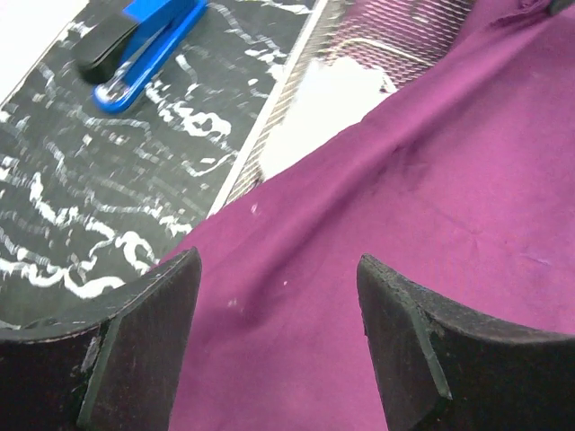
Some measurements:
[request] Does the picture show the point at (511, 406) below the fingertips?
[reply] yes
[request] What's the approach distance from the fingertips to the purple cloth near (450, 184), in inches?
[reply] 4.4 inches
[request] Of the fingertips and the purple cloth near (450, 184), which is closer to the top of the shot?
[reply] the purple cloth near (450, 184)
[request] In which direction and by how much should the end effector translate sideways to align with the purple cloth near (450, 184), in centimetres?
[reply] 13.2 centimetres right
